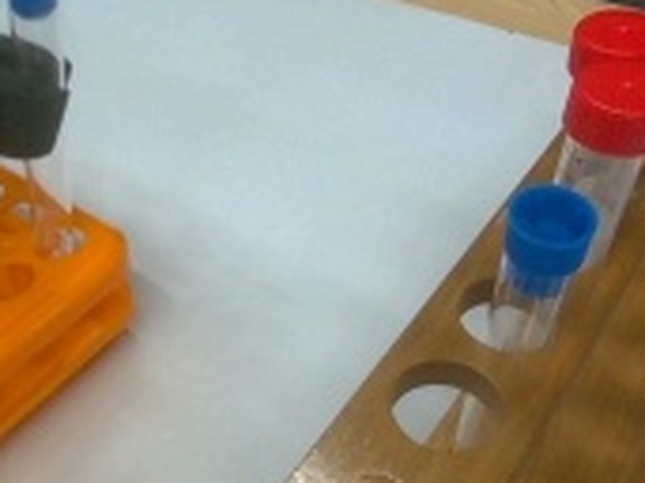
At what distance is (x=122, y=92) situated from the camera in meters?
0.424

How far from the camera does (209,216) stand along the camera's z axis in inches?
13.74

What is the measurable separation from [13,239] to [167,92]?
17.6 cm

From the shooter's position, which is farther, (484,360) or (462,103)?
(462,103)

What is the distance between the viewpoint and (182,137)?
39.2 centimetres

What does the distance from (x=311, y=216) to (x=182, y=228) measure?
5.4 centimetres

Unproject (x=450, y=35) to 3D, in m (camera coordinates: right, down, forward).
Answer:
(0.069, -0.113, 0.457)

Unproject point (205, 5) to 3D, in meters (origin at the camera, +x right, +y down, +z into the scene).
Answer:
(-0.073, -0.146, 0.494)

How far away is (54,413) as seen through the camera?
0.275 metres

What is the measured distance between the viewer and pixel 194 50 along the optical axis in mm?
453

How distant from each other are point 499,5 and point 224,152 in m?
0.234

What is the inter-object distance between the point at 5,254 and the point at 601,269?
18.0 centimetres

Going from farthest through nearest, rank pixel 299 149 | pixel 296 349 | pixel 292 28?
pixel 292 28, pixel 299 149, pixel 296 349

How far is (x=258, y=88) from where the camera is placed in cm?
42.2

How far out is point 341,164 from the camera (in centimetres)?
37.4

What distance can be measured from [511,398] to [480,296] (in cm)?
3.4

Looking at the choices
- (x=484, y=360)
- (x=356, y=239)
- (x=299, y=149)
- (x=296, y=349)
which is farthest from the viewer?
(x=299, y=149)

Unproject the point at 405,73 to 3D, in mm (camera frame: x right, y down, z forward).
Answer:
(42, -87, 430)

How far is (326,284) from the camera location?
0.318 metres

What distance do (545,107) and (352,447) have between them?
0.277 m

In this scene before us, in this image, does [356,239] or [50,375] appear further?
[356,239]

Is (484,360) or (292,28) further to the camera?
(292,28)

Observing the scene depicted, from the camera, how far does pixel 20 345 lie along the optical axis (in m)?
0.239
